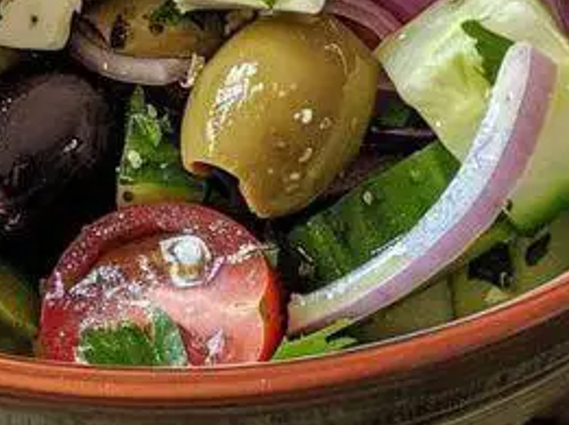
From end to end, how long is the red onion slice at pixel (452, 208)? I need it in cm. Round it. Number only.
5
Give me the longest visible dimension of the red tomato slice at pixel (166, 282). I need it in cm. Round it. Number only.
3
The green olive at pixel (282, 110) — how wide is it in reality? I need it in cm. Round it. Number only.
2
